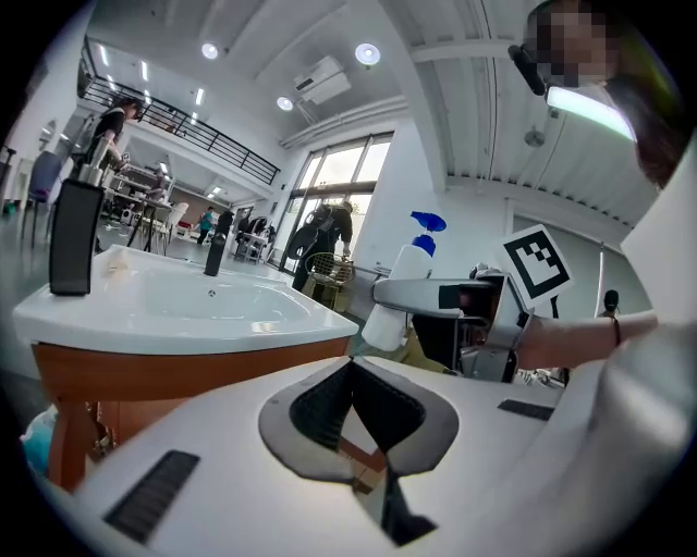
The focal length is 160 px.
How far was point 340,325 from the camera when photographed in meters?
0.383

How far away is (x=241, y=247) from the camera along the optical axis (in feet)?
14.151

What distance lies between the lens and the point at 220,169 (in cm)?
380.6

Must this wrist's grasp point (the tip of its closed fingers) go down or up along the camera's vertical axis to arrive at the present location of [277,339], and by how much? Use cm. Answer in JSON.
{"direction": "down", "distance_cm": 4.8}

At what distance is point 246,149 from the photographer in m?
4.239

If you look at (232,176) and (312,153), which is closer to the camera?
(232,176)

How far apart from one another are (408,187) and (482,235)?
145.1 centimetres

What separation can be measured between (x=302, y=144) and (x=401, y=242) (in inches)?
218.19

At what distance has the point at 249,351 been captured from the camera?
0.205 m

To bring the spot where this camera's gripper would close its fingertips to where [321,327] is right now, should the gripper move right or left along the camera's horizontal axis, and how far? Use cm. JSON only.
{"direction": "left", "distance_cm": 6.7}

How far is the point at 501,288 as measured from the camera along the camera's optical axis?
108 mm

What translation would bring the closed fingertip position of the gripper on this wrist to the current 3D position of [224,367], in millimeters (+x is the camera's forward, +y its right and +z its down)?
(67, -180, 71)

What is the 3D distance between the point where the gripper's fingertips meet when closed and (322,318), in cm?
30.2

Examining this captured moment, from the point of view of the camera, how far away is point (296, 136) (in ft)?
14.897

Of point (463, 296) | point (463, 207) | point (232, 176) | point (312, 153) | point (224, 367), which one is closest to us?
point (463, 296)

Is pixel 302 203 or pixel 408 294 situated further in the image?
pixel 302 203

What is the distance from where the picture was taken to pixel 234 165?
13.293 ft

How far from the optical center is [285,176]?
5.032 m

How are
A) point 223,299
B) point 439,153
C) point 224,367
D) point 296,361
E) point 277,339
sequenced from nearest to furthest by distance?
point 224,367
point 277,339
point 296,361
point 223,299
point 439,153

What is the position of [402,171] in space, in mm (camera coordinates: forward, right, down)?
(2691, 965, -1957)

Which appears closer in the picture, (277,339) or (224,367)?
(224,367)

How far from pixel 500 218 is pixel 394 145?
100.23 inches

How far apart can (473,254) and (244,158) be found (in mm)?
6889

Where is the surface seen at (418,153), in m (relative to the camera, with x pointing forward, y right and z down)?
(2.543, 1.278, -2.299)

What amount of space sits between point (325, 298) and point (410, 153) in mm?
3094

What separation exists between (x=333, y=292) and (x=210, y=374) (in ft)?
7.041

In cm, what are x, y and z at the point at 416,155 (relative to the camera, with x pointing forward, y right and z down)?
(257.1, 124.3, -228.9)
